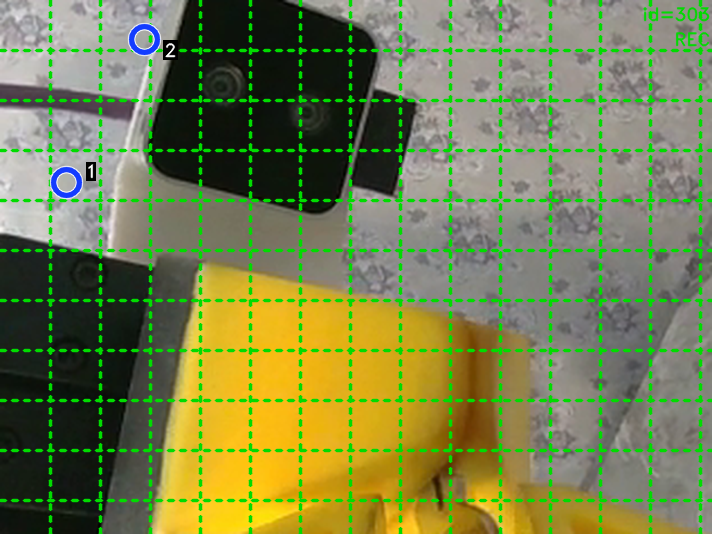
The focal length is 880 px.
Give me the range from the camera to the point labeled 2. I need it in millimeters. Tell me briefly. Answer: Depth: 689mm.
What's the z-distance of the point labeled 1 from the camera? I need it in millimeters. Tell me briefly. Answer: Roughly 703mm.
